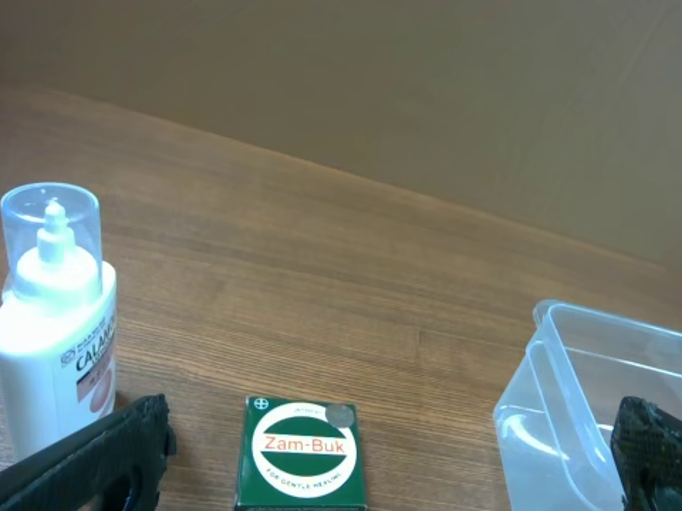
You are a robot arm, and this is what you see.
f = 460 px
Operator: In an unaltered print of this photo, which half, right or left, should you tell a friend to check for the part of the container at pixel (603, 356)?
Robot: right
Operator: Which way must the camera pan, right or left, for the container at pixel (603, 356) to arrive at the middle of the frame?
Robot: right
